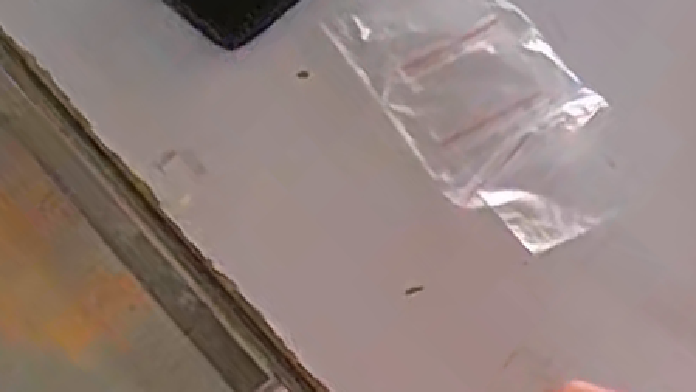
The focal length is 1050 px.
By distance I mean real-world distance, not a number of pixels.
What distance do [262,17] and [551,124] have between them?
138 millimetres

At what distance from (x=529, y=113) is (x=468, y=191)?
44 mm

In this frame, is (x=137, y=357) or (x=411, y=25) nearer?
(x=411, y=25)

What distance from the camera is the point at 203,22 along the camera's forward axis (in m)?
0.468

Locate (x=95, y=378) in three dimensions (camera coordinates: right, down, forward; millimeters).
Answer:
(-317, 229, 1347)

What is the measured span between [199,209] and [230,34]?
0.273 feet

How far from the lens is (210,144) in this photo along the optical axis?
439 mm

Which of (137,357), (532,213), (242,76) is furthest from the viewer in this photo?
(137,357)

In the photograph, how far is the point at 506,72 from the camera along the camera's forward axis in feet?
1.452

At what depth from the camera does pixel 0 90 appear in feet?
4.341

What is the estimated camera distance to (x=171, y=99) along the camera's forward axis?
0.449 meters

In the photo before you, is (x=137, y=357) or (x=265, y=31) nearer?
(x=265, y=31)

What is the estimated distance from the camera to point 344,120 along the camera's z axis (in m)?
0.441

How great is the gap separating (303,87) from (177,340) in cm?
92.8

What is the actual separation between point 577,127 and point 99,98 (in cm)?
20.3

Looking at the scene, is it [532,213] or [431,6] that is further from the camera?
[431,6]

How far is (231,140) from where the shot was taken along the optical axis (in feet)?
1.442

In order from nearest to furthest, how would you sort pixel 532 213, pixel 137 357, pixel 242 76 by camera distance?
pixel 532 213, pixel 242 76, pixel 137 357

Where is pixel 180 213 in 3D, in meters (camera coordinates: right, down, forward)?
(-0.068, 0.007, 0.428)

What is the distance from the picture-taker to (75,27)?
46.9 cm

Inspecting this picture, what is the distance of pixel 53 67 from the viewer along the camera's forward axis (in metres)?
0.458

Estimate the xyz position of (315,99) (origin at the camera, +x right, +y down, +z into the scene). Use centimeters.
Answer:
(-1.4, -4.1, 44.6)

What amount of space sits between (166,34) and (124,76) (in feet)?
0.087
